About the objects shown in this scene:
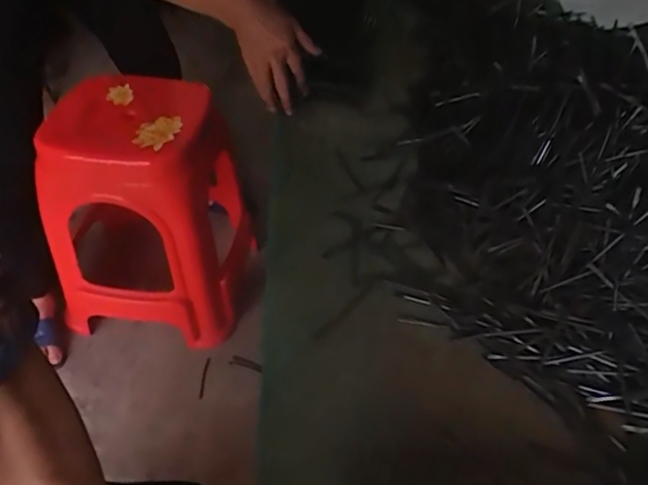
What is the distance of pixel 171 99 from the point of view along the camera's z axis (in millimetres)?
1097

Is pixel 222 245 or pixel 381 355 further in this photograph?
pixel 222 245

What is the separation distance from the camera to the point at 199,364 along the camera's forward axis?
1.193 m

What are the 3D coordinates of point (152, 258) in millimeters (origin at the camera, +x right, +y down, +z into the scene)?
(-426, 41, 1360)

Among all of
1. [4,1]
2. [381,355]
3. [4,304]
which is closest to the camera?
[4,304]

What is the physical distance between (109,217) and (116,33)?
43.9 cm

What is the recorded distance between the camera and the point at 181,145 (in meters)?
1.026

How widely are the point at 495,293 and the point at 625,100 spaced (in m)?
0.238

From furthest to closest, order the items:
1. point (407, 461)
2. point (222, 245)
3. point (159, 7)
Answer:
point (222, 245) > point (159, 7) > point (407, 461)

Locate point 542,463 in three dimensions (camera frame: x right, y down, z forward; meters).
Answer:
(0.179, 0.181, 0.448)

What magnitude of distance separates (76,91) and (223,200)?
1.384ft

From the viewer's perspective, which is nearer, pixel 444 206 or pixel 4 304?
pixel 4 304

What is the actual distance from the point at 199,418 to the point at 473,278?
0.768 m

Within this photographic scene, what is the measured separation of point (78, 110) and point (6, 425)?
0.907m

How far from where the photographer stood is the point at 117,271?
138.5 cm

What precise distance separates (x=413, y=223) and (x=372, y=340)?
174 millimetres

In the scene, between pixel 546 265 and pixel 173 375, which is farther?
pixel 173 375

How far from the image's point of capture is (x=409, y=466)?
0.447 metres

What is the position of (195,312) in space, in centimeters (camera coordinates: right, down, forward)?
(-27.2, 14.8, 115.8)

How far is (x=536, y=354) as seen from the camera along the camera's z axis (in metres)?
0.516

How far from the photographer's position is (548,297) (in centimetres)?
54.0

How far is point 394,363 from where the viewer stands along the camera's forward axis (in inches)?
20.53

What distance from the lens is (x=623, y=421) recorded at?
466mm
